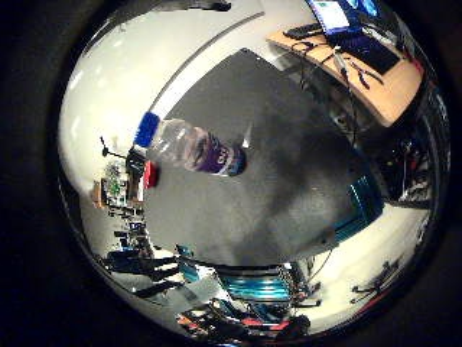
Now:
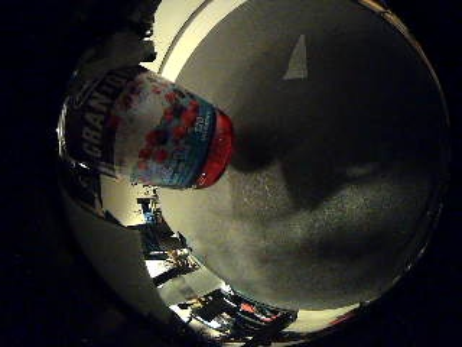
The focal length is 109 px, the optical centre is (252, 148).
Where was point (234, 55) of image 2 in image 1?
[217, 125]
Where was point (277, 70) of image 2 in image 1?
[238, 142]
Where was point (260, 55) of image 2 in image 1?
[231, 131]
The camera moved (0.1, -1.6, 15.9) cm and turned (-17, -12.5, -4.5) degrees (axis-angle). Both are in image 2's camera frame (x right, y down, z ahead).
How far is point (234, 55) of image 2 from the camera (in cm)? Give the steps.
In image 1: (217, 125)
Lens distortion: too large to triangulate
Depth by eye: about 14.8 cm
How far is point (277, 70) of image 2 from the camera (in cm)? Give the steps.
In image 1: (238, 142)
Lens distortion: too large to triangulate
Depth by eye: about 9.1 cm
